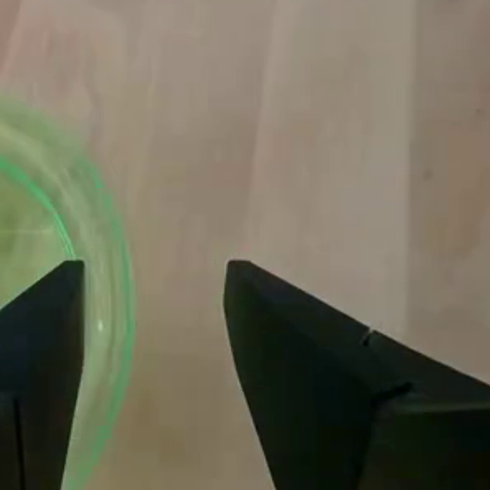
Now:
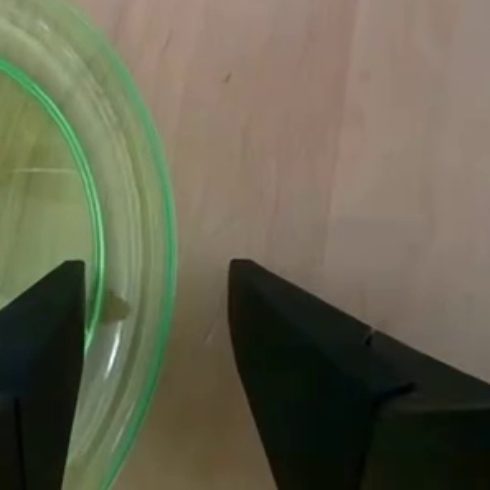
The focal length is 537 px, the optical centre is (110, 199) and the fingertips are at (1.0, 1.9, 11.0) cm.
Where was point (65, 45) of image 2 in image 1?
[53, 153]
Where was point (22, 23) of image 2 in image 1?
[21, 137]
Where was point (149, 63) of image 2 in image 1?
[114, 169]
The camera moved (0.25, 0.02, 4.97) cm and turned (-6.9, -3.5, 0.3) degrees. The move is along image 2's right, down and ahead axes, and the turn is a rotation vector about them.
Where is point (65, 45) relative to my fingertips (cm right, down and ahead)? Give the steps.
Match in image 1: (53, 153)
Lens distortion: small
Corrected for the turn = (53, 153) rotated by (6.9, 3.5, -0.3) degrees = (85, 87)
Shift in y = 87 - 45 = 42 px
Pixels from centre = 87 - 199 = -112 px
Depth = (focal length · move down - pixels from centre · move ahead) / shift = (537 · 0.02 - (-112) · 4.97) / 42 = (10.74 - (-556.64)) / 42 = 567.38 / 42 = 13.5 cm
Right of the camera = (x - centre x) · depth / focal length = (65 - 110) · 13.5 / 537 = -1.1 cm
Down from the camera = (y - centre y) · depth / focal length = (45 - 199) · 13.5 / 537 = -3.9 cm
Offset = (right, down, depth) - fingertips = (-1.1, -3.9, 13.5) - (1.0, 1.9, 11.0) = (-2.1, -5.8, 2.5) cm
Between the fingers? no
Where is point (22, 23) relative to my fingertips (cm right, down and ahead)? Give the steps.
Match in image 1: (21, 137)
Lens distortion: small
Corrected for the turn = (21, 137) rotated by (6.9, 3.5, -0.3) degrees = (52, 71)
Shift in y = 71 - 23 = 48 px
Pixels from centre = 71 - 199 = -128 px
Depth = (focal length · move down - pixels from centre · move ahead) / shift = (537 · 0.02 - (-128) · 4.97) / 48 = (10.74 - (-636.16)) / 48 = 646.9 / 48 = 13.5 cm
Right of the camera = (x - centre x) · depth / focal length = (22 - 110) · 13.5 / 537 = -2.2 cm
Down from the camera = (y - centre y) · depth / focal length = (23 - 199) · 13.5 / 537 = -4.4 cm
Offset = (right, down, depth) - fingertips = (-2.2, -4.4, 13.5) - (1.0, 1.9, 11.0) = (-3.2, -6.3, 2.5) cm
Between the fingers? no
